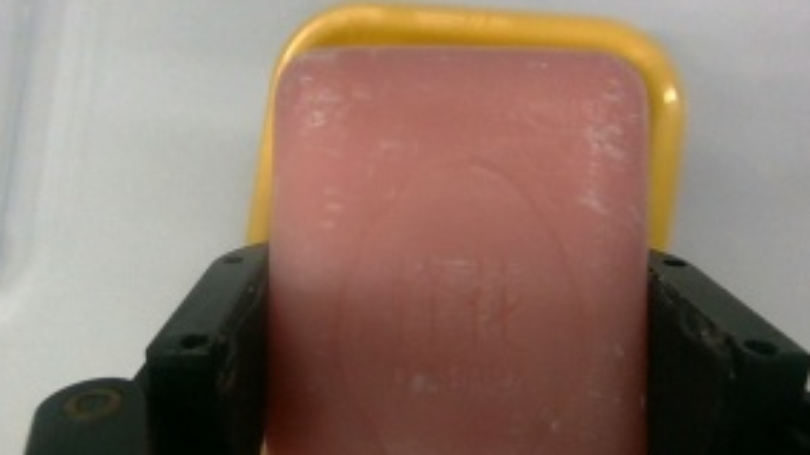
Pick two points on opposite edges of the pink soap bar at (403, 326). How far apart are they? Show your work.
True span ≈ 4.8 cm
Edges: (270, 326), (642, 326)
Span in pixels = 642 - 270 = 372 px
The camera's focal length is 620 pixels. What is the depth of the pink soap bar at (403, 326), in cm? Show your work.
Distance = focal length · true span / span in pixels = 620 · 4.8 / 372 = 8.0 cm
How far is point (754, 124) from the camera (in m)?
0.166
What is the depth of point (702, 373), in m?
0.073
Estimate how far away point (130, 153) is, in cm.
19.3
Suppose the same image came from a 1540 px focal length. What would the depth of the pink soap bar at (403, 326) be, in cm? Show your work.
Distance = focal length · true span / span in pixels = 1540 · 4.8 / 372 = 19.9 cm
